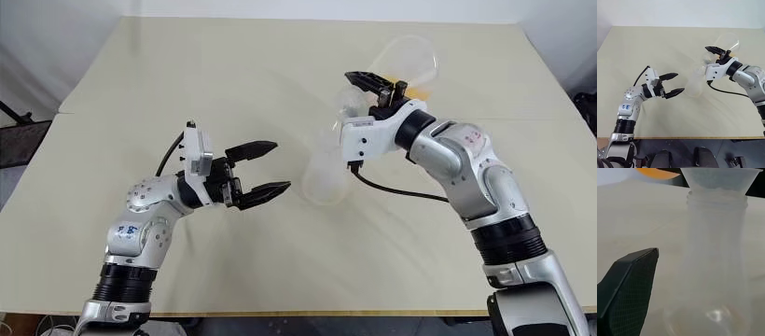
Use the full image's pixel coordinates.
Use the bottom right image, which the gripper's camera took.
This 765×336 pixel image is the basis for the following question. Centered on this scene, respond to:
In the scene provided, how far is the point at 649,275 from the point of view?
0.305 ft

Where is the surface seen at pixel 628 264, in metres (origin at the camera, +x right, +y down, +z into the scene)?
(-0.018, 0.004, 0.076)

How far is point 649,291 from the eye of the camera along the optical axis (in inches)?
3.69

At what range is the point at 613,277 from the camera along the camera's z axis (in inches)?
2.79

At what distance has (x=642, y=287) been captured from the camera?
0.083m

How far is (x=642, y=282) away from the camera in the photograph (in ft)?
0.274

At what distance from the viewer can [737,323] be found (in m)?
0.216

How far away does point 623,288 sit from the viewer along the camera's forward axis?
0.068 meters

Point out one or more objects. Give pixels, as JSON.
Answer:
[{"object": "clear bottle", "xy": [715, 275]}, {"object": "whitish funnel", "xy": [718, 178]}]

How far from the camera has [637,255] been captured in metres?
0.085
